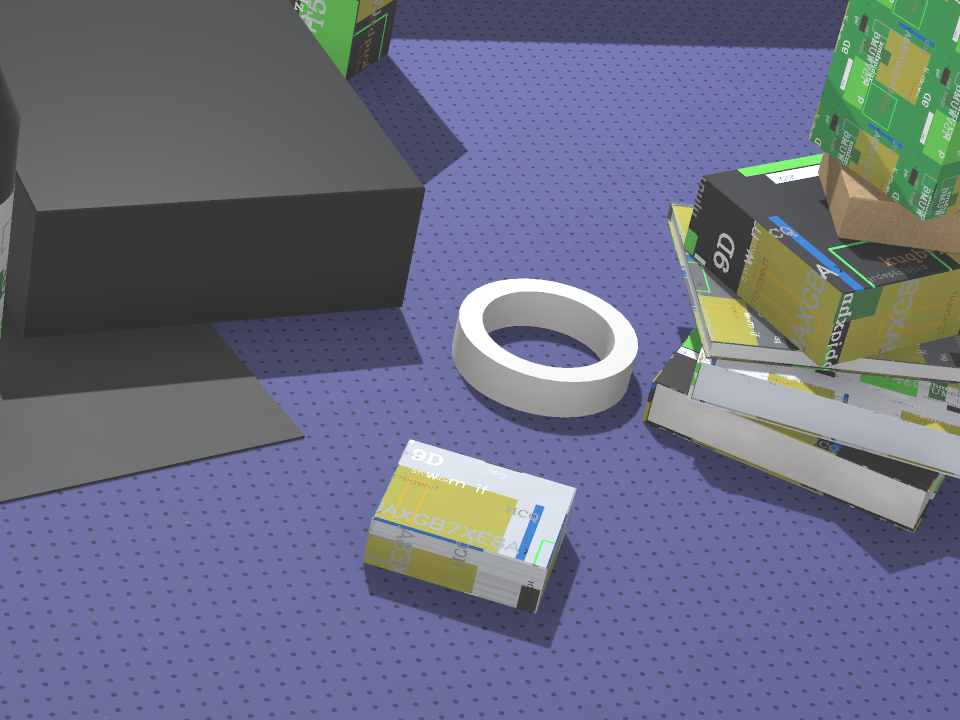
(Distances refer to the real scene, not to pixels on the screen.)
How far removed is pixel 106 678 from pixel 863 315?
458 millimetres

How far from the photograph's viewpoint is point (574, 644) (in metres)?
1.240

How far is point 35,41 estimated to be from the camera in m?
1.471

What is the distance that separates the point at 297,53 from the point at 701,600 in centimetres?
44.2

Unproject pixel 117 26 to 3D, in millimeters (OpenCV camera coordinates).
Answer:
(-215, -198, 1505)

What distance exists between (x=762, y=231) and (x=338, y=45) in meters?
0.399

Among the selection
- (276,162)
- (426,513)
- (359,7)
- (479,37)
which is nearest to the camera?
(426,513)

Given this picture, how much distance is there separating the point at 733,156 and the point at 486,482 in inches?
18.83

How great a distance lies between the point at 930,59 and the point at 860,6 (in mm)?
54

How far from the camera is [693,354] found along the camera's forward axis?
1.424 meters

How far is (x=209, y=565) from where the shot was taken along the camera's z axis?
123.8 cm

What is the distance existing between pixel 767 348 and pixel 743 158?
339 millimetres

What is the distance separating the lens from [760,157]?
1.695 m

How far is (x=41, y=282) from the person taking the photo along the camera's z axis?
1.346 meters

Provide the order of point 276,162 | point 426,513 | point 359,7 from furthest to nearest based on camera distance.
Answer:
1. point 359,7
2. point 276,162
3. point 426,513

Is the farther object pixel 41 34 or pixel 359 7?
pixel 359 7

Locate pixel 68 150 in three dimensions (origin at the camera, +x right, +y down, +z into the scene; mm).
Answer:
(-223, -114, 1376)

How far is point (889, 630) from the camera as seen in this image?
1295 mm

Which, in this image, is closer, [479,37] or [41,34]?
[41,34]

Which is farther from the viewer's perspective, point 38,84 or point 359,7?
point 359,7

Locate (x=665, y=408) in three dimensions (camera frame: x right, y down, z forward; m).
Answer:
(0.102, 0.027, 1.402)

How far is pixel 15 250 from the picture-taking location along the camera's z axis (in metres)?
1.362

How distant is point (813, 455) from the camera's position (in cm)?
137.6
